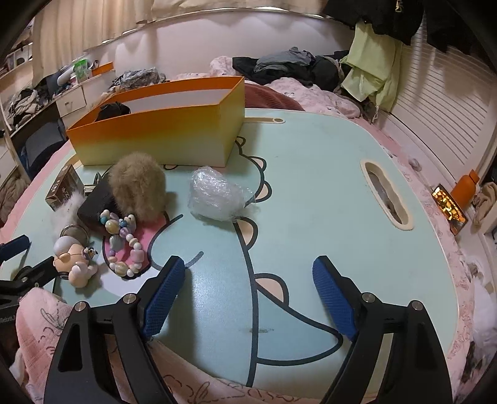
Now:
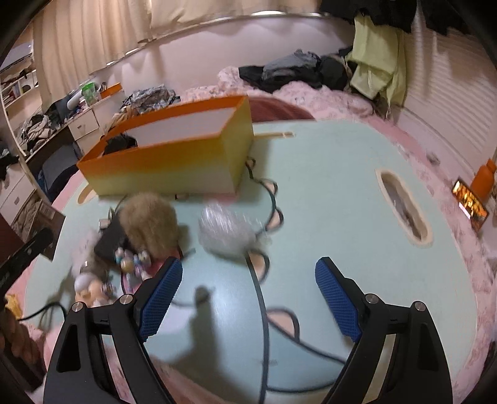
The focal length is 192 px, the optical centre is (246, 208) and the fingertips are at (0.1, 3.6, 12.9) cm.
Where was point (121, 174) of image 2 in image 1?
[111, 143]
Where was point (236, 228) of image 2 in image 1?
[230, 191]
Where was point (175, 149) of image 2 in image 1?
[170, 116]
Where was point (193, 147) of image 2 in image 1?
[189, 115]
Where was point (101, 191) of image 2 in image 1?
[87, 161]
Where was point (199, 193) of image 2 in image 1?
[188, 165]
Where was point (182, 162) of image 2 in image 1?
[176, 129]
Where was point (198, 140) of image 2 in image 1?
[196, 107]
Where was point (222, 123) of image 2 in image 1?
[220, 96]
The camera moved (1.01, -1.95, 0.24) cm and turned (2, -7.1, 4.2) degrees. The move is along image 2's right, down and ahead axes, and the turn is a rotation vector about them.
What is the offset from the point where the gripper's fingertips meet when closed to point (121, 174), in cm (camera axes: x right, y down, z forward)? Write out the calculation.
Same point in image 1: (111, 143)
Lens distortion: too large to triangulate
Depth by eye ≈ 18.5 cm
Right of the camera ≈ -14.5 cm
Down from the camera ≈ -3.9 cm
Offset = (right, down, depth) - fingertips = (-14.5, -3.9, 18.5) - (0.1, 3.6, 12.9) = (-14.6, -7.5, 5.6) cm
Between the fingers? no
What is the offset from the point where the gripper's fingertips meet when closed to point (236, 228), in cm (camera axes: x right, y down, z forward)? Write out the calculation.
Same point in image 1: (230, 191)
Lens distortion: small
With the camera's turn undone = (230, 191) rotated by (-2, 7.1, -4.2) degrees = (253, 198)
Shift in y = 198 - 228 = -30 px
Pixels from centre = 198 - 208 = -10 px
Depth = (focal length · move down - pixels from centre · move ahead) / shift = (192 · (-1.95) - (-10) · 0.24) / (-30) = (-374.4 - (-2.4)) / (-30) = -372 / (-30) = 12.4 cm
Right of the camera = (x - centre x) · depth / focal length = (236 - 246) · 12.4 / 192 = -0.6 cm
Down from the camera = (y - centre y) · depth / focal length = (228 - 208) · 12.4 / 192 = 1.3 cm
Offset = (right, down, depth) - fingertips = (-0.6, 1.3, 12.4) - (0.1, 3.6, 12.9) = (-0.7, -2.3, -0.5) cm
Between the fingers? no
